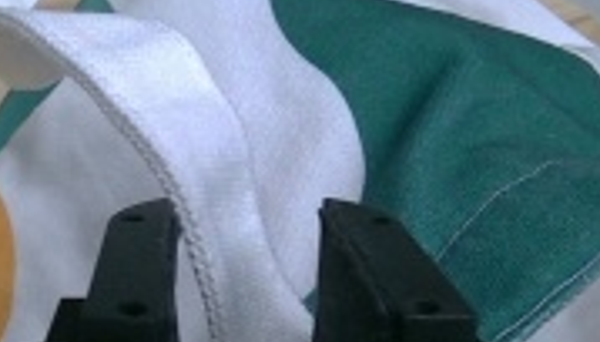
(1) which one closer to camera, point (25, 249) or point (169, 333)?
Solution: Point (169, 333).
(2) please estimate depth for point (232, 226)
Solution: 112 mm.
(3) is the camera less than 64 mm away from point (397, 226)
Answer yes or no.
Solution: No.
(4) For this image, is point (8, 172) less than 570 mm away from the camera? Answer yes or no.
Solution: Yes.
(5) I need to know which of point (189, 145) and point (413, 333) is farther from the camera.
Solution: Point (189, 145).
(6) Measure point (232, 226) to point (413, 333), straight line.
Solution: 41 mm.
